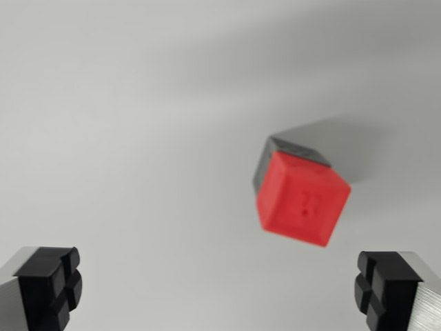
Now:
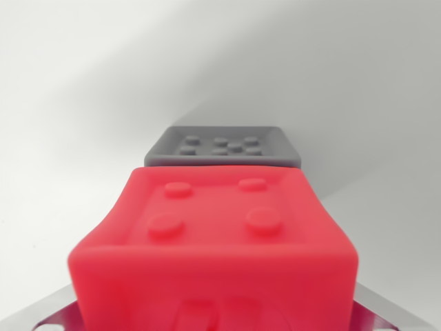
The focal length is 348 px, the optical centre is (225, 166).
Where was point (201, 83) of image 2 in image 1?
[291, 122]
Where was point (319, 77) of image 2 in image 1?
[340, 135]
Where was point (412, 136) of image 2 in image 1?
[371, 171]
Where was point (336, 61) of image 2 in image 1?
[349, 130]
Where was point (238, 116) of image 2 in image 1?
[301, 140]
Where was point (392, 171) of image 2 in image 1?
[358, 184]
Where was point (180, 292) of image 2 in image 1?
[306, 186]
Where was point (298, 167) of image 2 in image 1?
[330, 168]
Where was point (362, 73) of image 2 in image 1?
[358, 138]
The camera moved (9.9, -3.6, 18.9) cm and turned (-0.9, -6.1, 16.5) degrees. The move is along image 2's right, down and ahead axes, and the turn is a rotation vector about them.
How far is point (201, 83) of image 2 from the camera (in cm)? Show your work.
Same point in image 1: (291, 122)
Lens distortion: small
Corrected for the turn = (291, 122) rotated by (0.9, 6.1, -16.5) degrees = (313, 93)
Disparity in x = 313 - 201 = 112 px
Pixels from centre = 313 - 225 = 88 px
Depth = (focal length × move right - pixels from centre × move ahead) / disparity = (348 × 9.9 - 88 × 18.9) / 112 = (3445.2 - 1663.2) / 112 = 1782 / 112 = 15.9 cm
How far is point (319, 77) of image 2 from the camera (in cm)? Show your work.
Same point in image 1: (340, 135)
Lens distortion: small
Corrected for the turn = (340, 135) rotated by (0.9, 6.1, -16.5) degrees = (367, 90)
Disparity in x = 367 - 319 = 48 px
Pixels from centre = 367 - 225 = 142 px
Depth = (focal length × move right - pixels from centre × move ahead) / disparity = (348 × 9.9 - 142 × 18.9) / 48 = (3445.2 - 2683.8) / 48 = 761.4 / 48 = 15.9 cm
